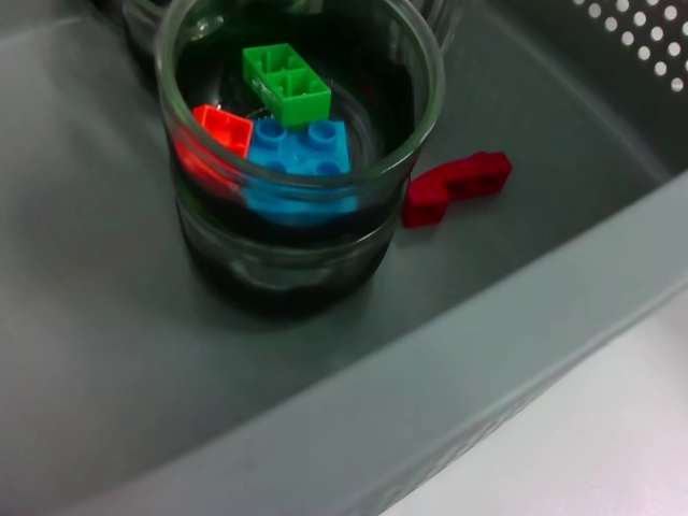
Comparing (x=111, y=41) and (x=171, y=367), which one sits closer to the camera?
(x=171, y=367)

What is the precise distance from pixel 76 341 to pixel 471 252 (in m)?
0.15

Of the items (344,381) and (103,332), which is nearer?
(344,381)

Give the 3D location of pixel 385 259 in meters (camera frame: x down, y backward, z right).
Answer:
(-0.001, -0.254, 0.019)

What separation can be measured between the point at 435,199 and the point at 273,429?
0.669ft

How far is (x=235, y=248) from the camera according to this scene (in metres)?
0.19

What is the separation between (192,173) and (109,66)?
5.61 inches

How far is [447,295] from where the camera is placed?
0.816 ft

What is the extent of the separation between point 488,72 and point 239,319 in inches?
6.93

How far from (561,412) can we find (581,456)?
0.052 ft

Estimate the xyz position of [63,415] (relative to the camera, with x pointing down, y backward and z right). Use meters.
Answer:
(0.048, -0.208, -0.086)

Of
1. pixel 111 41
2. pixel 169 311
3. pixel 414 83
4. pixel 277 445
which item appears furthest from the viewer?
pixel 111 41

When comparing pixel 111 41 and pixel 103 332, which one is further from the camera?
pixel 111 41

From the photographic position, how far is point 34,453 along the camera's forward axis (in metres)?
0.20

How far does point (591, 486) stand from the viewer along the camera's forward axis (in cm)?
22.0

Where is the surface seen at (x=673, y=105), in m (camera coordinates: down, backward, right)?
(-0.066, -0.280, 0.142)

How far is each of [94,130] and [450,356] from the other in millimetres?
239

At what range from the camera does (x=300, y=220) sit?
0.18m

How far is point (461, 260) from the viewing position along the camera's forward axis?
258 mm

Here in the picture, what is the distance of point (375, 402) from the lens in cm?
6.3

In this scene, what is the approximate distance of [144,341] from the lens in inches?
8.83

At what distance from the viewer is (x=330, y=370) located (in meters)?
0.23

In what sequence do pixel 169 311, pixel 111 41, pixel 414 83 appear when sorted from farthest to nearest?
pixel 111 41, pixel 169 311, pixel 414 83
